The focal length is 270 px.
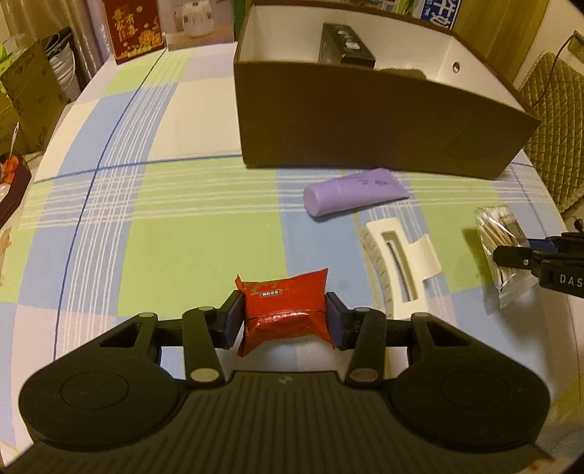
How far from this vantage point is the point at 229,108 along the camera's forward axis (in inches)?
12.82

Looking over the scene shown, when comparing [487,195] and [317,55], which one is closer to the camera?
[487,195]

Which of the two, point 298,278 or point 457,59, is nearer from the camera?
point 298,278

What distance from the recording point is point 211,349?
7.2cm

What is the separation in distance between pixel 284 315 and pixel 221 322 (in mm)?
41

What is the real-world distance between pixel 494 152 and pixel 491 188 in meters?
0.06

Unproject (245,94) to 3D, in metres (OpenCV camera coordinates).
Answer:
(-0.032, -0.109, 0.197)

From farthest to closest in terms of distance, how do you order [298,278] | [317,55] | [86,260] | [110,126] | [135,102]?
1. [317,55]
2. [135,102]
3. [110,126]
4. [86,260]
5. [298,278]

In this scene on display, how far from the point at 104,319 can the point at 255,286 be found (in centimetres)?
15.0

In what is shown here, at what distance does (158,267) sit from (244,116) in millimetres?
150

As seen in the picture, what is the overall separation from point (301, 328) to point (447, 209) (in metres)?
0.23

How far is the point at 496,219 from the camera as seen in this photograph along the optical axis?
0.638 ft

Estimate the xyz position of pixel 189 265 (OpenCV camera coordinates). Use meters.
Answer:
(-0.081, 0.029, 0.221)

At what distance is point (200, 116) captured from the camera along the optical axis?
0.32m

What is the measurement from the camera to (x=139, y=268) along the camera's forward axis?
21.5 cm

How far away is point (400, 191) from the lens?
26.3 centimetres

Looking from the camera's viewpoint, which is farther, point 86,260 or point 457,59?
point 457,59

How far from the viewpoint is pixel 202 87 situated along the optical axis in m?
0.35

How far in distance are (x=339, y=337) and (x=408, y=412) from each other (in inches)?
2.38

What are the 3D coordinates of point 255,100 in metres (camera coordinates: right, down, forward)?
(-0.024, -0.107, 0.202)

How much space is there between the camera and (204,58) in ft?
1.31

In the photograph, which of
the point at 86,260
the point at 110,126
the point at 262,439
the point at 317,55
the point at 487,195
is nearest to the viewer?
the point at 262,439

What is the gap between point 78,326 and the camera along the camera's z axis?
0.18 m
